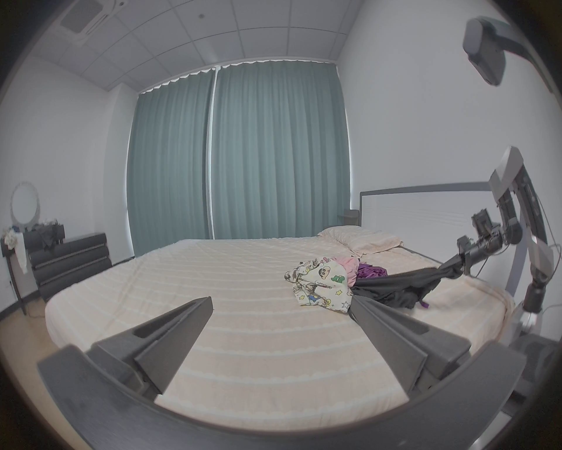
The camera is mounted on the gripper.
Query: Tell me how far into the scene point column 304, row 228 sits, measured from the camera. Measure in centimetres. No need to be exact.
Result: Approx. 189 cm.
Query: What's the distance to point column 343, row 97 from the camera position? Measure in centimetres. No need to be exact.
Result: Approx. 161 cm.
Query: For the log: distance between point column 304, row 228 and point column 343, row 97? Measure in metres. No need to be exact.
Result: Approx. 1.90 m.
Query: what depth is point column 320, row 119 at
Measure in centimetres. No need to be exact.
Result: Approx. 168 cm.
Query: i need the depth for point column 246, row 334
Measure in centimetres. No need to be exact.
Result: Approx. 36 cm.
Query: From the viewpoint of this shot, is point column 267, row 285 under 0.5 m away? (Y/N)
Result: N.
